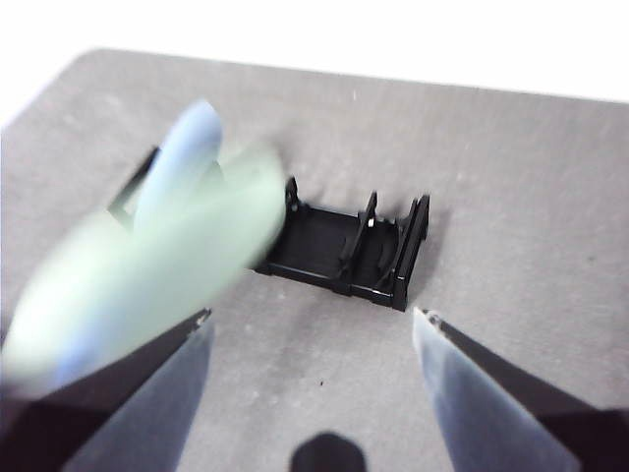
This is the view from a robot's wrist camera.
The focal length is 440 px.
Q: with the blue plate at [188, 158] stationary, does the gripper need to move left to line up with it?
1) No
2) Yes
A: 2
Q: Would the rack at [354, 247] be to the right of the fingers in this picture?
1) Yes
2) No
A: 1
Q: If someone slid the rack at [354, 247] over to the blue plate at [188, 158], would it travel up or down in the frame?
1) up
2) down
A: 1
